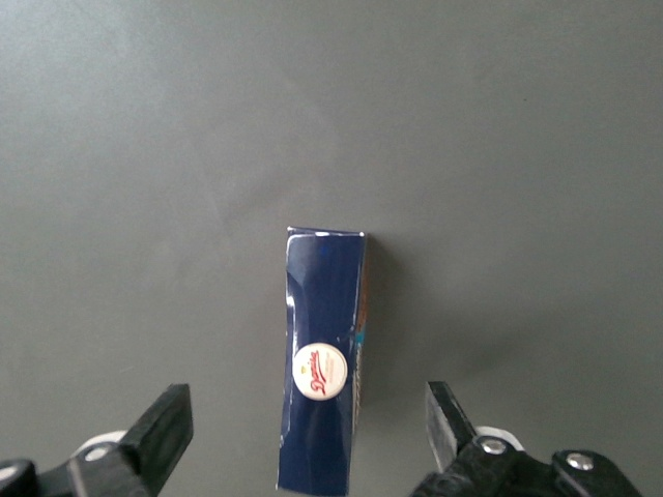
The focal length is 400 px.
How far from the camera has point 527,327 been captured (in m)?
0.320

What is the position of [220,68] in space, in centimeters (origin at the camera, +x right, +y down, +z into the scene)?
(-9.4, -15.2, 32.9)

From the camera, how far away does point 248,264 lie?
33.8cm

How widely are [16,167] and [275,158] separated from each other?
234 millimetres

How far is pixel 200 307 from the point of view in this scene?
34.5cm

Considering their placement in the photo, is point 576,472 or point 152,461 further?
point 152,461

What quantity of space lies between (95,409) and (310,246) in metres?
0.294

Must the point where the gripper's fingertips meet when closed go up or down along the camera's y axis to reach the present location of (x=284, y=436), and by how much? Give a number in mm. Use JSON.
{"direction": "down", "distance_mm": 43}

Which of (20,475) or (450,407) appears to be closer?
(20,475)

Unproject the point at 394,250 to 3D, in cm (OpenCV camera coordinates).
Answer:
(4.8, -0.3, 32.6)

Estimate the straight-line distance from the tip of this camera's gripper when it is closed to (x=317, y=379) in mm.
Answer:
41

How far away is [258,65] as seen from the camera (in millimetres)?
326

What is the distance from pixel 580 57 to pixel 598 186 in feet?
0.322

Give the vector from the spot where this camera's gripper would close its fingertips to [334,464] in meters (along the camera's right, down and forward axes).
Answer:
(0.012, 0.056, 0.042)

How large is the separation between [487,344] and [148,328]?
288mm

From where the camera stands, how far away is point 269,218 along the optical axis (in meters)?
0.333

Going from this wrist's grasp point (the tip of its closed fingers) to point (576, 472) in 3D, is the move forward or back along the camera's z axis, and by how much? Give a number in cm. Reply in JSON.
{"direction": "back", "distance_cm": 7.4}

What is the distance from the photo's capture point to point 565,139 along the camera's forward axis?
30.7 cm

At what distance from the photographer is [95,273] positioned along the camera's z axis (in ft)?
1.156

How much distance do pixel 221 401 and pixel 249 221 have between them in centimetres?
15.8

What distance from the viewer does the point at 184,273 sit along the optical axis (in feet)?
1.129

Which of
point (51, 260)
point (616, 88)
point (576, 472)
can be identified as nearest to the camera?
point (576, 472)

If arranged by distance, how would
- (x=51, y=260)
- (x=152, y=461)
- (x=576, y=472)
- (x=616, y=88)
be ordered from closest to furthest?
(x=576, y=472)
(x=152, y=461)
(x=616, y=88)
(x=51, y=260)

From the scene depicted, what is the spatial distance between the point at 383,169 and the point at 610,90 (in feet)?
0.584

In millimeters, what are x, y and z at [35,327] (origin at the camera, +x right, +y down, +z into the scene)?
(-271, 67, 361)

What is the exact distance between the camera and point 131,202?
0.345 metres

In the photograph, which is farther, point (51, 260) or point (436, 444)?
point (51, 260)
